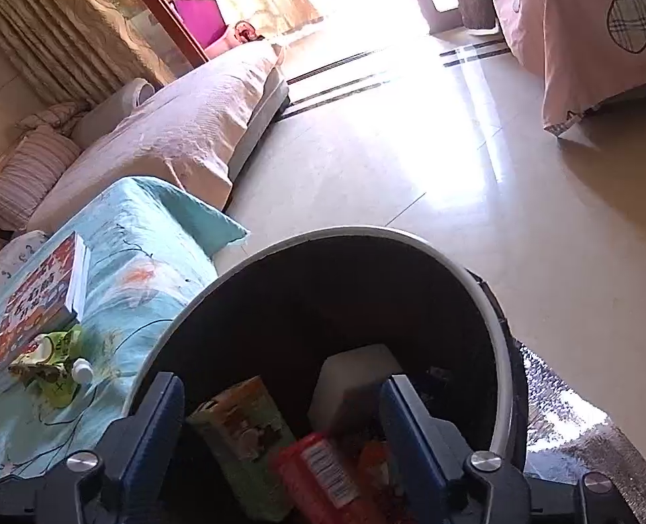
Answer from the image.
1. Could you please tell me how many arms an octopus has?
Eight arms
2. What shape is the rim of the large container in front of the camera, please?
The container's rim is round.
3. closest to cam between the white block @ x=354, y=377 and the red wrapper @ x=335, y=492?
red wrapper
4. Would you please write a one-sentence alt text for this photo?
A two-jawed gripper hovers over a dark bin holding a few packages, in a bright room with a shiny tiled floor.
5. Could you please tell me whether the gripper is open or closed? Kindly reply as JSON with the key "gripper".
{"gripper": "open"}
